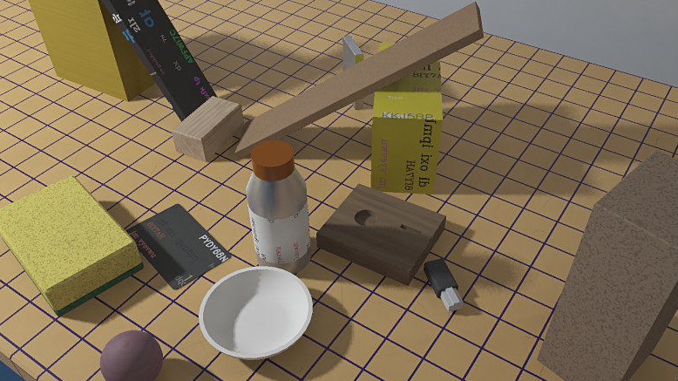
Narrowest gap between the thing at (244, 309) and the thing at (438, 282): 0.09 m
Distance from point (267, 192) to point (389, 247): 0.11 m
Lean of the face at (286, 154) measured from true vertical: 89°
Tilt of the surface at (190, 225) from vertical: 90°
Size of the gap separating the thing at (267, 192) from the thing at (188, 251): 0.02 m
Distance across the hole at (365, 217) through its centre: 0.02 m
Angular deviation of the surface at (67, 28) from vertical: 0°
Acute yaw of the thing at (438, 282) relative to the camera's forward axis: 15°
